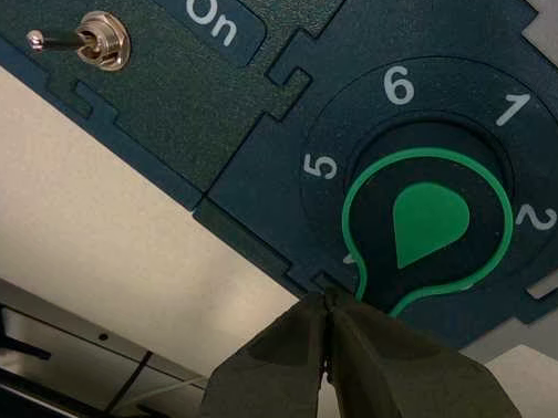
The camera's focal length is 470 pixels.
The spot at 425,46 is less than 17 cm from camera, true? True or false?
true

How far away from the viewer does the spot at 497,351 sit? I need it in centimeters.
14.9 cm

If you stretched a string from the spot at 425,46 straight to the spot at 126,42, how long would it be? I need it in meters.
0.083 m

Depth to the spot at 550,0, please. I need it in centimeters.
10.2 cm

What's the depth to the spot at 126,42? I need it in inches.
5.4 in

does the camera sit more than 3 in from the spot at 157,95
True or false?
true

